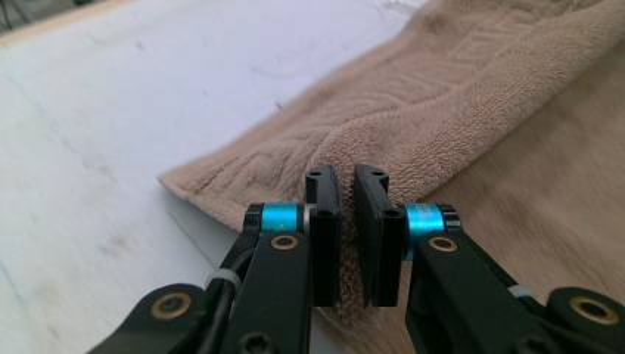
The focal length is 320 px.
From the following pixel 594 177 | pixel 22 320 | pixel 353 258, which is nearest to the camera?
pixel 353 258

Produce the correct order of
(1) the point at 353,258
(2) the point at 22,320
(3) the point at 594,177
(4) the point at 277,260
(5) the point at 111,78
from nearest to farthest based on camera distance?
(4) the point at 277,260
(1) the point at 353,258
(2) the point at 22,320
(3) the point at 594,177
(5) the point at 111,78

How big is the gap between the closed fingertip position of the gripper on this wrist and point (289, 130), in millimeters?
94

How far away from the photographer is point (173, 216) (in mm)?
168

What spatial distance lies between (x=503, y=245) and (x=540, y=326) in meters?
0.114

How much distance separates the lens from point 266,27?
291mm

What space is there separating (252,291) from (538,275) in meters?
0.142

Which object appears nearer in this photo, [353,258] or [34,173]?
[353,258]

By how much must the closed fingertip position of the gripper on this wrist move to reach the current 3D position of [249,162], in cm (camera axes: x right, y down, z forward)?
(-4.4, -1.5, 6.3)

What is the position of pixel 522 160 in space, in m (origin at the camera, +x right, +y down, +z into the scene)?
(0.119, -0.010, 0.180)

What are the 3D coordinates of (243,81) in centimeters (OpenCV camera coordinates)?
(-5.2, -7.1, 24.0)

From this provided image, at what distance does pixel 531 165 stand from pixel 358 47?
157mm

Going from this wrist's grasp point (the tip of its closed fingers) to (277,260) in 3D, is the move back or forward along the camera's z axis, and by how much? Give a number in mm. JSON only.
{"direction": "back", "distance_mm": 48}

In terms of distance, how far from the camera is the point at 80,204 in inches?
6.84

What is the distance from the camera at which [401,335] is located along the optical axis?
0.352 ft

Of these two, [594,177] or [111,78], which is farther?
[111,78]

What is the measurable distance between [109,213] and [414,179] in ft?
0.512

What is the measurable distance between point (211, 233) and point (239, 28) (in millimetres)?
209

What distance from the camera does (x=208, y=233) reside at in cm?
16.1

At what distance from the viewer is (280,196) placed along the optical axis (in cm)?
16.2

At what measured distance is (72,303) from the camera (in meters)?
0.141

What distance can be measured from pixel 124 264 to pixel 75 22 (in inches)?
11.23

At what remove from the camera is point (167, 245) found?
6.18 inches

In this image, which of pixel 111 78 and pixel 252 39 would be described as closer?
pixel 111 78

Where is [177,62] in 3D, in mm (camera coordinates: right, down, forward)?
(-110, -93, 259)

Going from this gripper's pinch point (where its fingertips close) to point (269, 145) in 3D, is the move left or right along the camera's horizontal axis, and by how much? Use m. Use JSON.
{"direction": "left", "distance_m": 0.035}

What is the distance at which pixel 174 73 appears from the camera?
25.0cm
